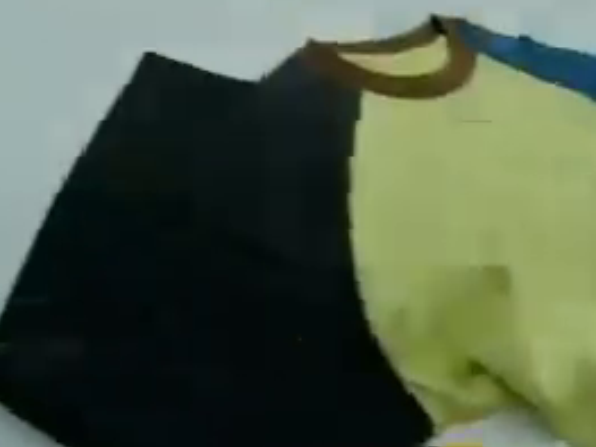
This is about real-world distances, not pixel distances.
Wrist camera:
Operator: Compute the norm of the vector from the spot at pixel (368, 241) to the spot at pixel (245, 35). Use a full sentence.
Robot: The real-world distance between the spot at pixel (368, 241) and the spot at pixel (245, 35) is approximately 6.5 inches.
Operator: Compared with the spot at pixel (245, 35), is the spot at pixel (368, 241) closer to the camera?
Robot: Yes
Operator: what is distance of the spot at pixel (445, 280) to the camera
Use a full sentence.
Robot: The range from the camera to the spot at pixel (445, 280) is 8.2 inches.
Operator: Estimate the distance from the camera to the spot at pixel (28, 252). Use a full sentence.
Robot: The image puts the spot at pixel (28, 252) at a depth of 7.4 inches.
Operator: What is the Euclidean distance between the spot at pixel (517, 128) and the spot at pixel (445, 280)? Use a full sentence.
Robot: As the crow flies, the spot at pixel (517, 128) to the spot at pixel (445, 280) is 5.4 inches.
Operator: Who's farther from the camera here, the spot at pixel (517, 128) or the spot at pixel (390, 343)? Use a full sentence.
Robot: Of the spot at pixel (517, 128) and the spot at pixel (390, 343), the more distant from the viewpoint is the spot at pixel (517, 128).
